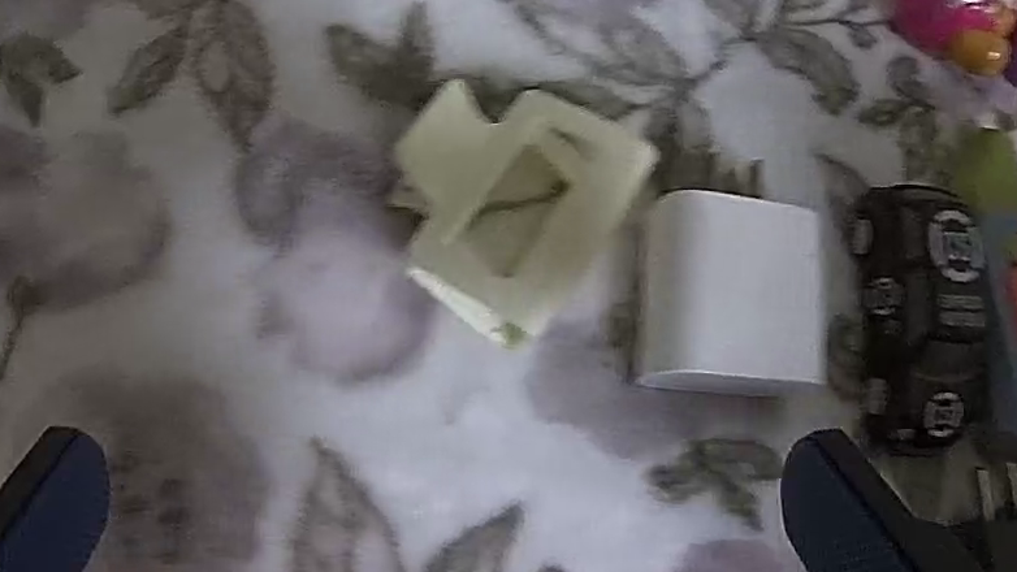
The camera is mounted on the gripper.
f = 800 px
Is the width of the cream plastic clip under 4 in?
Answer:
Yep
If the robot picked up the black toy car, which horizontal direction would it need to carry it to reach the white charger block at (728,308)?
Answer:
left
Answer right or left: where is the white charger block at (728,308) relative to the cream plastic clip in the photo?
Answer:
right
Which vertical direction in the frame gets the white charger block at (728,308) over to the cream plastic clip?
Answer:
up
